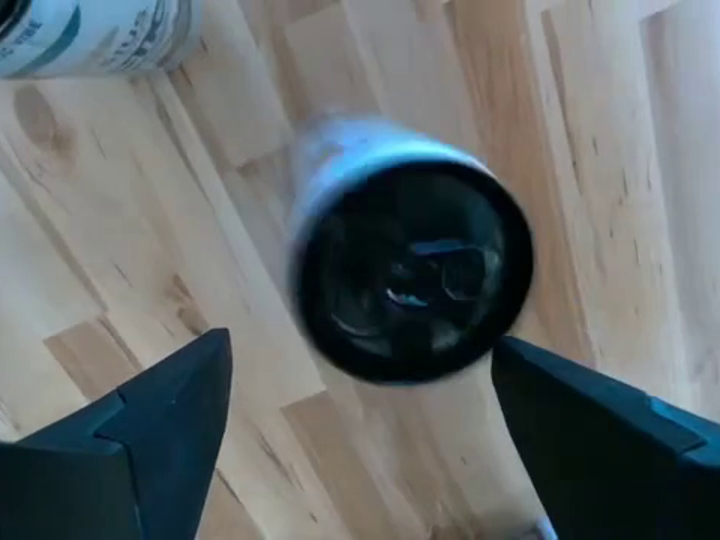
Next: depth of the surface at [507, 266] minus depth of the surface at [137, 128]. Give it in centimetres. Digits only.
-11.7
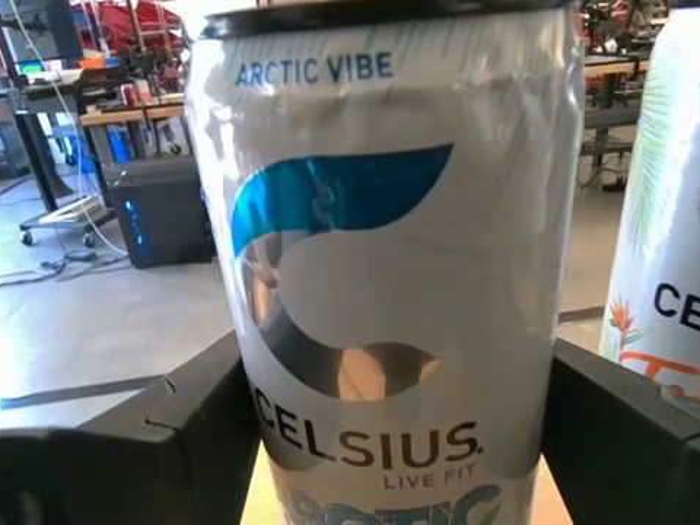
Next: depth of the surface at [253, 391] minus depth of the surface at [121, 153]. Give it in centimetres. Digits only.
-280.0
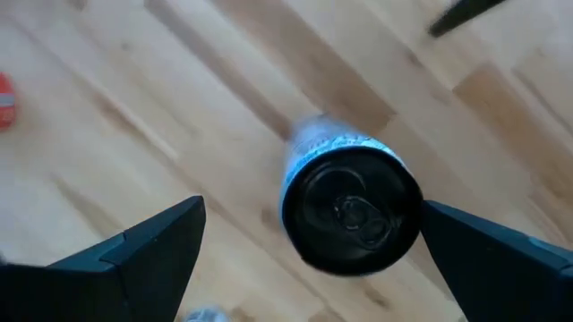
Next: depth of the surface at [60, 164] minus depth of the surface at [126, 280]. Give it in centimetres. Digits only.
22.3
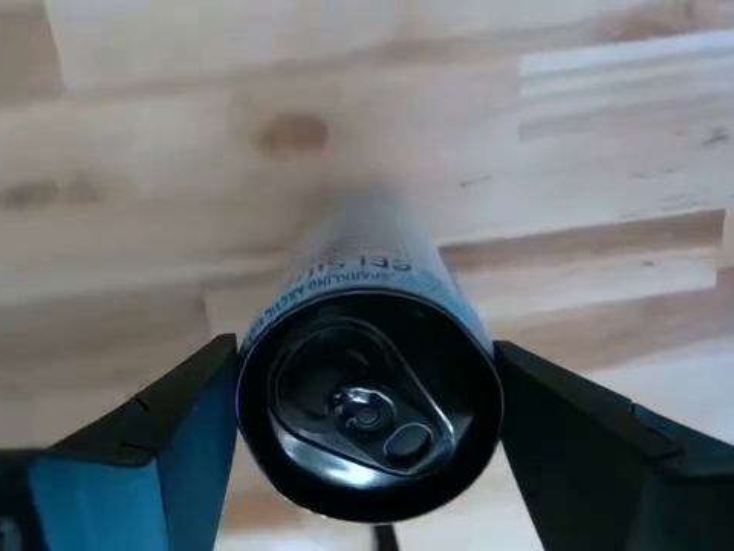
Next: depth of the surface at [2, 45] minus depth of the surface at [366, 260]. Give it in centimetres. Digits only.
9.5
